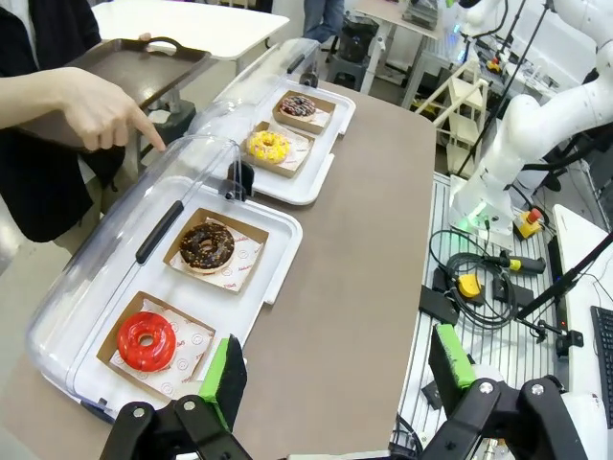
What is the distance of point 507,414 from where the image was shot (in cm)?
8.1

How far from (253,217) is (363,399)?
37.5 cm

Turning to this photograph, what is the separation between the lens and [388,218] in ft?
2.369

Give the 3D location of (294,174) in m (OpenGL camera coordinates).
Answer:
(-0.024, 0.128, -0.734)

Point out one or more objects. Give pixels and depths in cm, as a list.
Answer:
- chocolate donut [206,244]: 57.4 cm

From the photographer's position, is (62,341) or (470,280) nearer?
(62,341)

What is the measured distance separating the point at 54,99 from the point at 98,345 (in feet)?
1.173

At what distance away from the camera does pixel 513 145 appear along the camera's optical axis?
75.4cm

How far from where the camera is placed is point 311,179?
73.2 centimetres

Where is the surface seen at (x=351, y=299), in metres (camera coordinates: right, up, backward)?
(0.079, -0.112, -0.592)

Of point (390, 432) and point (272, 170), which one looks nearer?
point (390, 432)

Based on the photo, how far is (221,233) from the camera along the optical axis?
58.8 centimetres

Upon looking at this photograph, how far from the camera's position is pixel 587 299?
30.99 inches

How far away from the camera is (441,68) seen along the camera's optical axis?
2.520 metres

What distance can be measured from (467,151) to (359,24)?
132.0 centimetres

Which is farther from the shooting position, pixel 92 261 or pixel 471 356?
pixel 471 356

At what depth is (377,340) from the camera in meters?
0.553

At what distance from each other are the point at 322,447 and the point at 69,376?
349 mm
